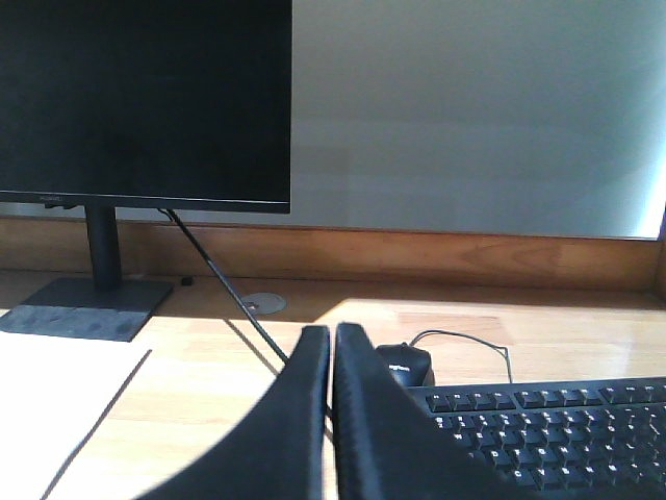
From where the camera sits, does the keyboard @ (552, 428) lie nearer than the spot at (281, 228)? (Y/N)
Y.

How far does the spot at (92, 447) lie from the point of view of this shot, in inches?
Looks like 17.0 in.

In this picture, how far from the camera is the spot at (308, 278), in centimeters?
Close to 76.7 cm.

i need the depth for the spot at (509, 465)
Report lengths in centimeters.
38.1 cm from the camera.

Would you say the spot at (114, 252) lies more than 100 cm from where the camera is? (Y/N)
N.

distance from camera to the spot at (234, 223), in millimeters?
It's 770 mm away.

